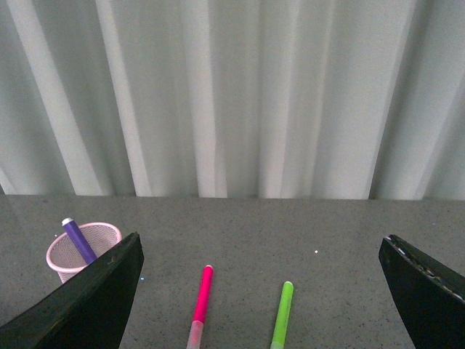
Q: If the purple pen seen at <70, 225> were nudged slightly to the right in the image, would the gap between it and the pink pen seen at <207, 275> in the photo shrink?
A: Yes.
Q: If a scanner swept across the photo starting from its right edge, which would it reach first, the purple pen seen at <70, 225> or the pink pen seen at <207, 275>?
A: The pink pen.
